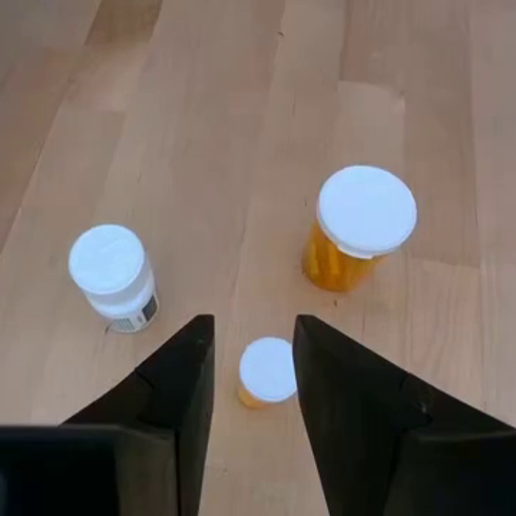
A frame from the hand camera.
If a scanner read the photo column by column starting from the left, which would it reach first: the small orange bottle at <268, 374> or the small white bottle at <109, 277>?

the small white bottle

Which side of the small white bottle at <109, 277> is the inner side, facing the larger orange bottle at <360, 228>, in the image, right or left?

right

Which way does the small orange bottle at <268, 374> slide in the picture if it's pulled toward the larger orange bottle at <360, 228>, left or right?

right

